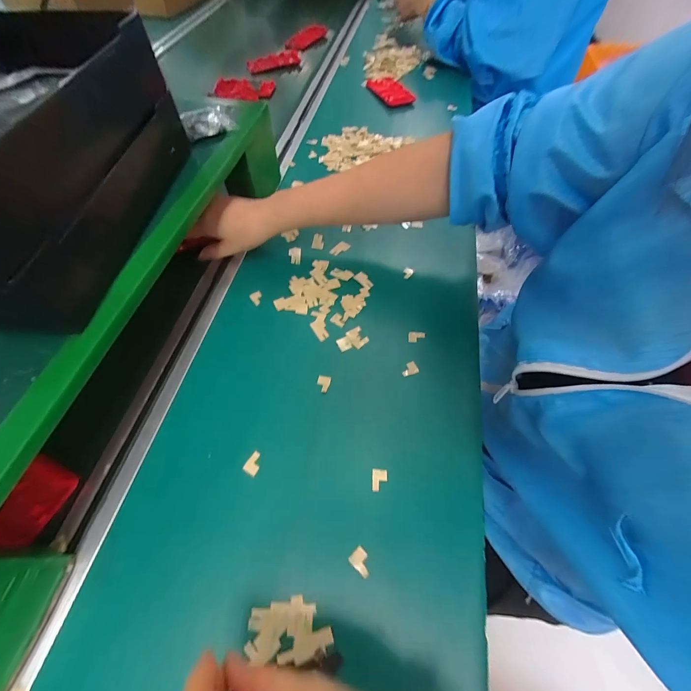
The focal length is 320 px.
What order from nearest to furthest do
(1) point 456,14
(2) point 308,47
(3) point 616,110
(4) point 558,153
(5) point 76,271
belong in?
1. (3) point 616,110
2. (4) point 558,153
3. (5) point 76,271
4. (1) point 456,14
5. (2) point 308,47

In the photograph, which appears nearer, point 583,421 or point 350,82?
point 583,421

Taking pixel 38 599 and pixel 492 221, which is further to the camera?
pixel 492 221

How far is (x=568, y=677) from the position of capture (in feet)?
2.390

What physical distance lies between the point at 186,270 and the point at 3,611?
0.316 m

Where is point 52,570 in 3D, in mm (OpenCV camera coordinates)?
(-214, 165, 237)

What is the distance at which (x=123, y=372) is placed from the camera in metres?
0.350

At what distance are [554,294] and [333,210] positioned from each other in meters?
0.233

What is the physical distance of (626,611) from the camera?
18.8 cm

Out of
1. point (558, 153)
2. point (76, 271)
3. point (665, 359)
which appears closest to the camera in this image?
point (665, 359)

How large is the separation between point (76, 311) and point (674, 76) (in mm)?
582

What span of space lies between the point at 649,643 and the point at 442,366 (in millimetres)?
257

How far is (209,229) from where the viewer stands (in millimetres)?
388

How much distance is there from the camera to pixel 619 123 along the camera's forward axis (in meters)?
0.219

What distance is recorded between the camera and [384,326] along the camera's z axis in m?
0.384

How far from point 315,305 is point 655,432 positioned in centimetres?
31.2

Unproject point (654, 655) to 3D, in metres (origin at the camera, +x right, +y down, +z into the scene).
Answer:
(0.163, 0.163, 0.168)

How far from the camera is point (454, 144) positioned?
303mm

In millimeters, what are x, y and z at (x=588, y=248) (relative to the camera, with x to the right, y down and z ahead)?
(192, -76, 252)

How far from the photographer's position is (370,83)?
0.672 metres

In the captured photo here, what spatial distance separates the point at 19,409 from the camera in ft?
0.688

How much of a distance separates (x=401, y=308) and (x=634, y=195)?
226mm
